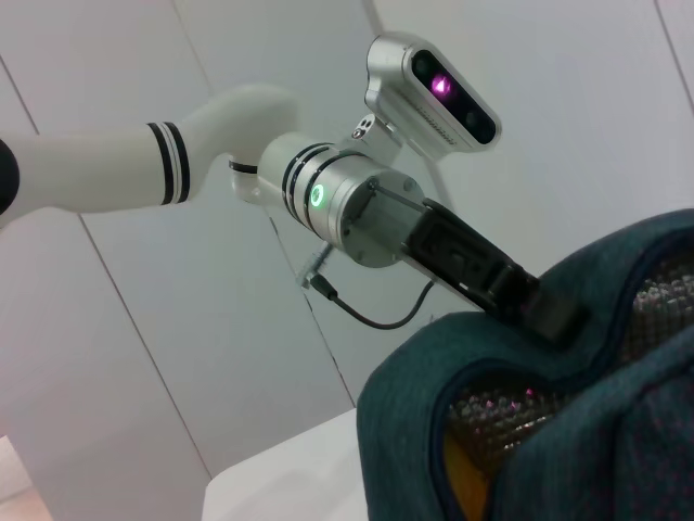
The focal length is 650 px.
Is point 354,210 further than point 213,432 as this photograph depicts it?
No

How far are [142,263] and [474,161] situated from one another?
0.685 metres

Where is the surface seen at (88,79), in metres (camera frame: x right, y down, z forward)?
(-0.505, -0.348, 1.260)

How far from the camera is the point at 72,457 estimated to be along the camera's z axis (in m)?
1.337

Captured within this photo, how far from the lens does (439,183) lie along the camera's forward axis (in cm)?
128.5

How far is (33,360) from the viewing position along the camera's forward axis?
51.37 inches

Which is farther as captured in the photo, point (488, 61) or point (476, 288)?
point (488, 61)

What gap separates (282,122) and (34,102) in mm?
989

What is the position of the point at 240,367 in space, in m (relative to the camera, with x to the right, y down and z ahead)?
(-0.239, 0.220, 1.380)

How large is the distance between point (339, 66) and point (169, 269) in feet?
1.730

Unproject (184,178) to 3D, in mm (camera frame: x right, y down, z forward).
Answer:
(-116, -58, 452)

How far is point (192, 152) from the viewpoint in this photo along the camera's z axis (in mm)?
449

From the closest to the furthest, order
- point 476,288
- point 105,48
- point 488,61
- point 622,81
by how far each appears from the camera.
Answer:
point 476,288, point 622,81, point 488,61, point 105,48

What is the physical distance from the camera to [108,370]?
4.383 feet

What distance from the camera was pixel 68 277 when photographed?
1302 millimetres

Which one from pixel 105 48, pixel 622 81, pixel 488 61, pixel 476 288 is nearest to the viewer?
pixel 476 288

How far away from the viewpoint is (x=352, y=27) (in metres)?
1.283

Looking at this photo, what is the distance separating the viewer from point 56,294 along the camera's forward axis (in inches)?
51.27

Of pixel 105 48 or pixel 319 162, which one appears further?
pixel 105 48

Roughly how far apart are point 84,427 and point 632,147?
1.148 meters

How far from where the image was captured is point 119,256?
4.304ft

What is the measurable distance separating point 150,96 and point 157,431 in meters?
0.678

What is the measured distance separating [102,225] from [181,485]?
1.862 feet
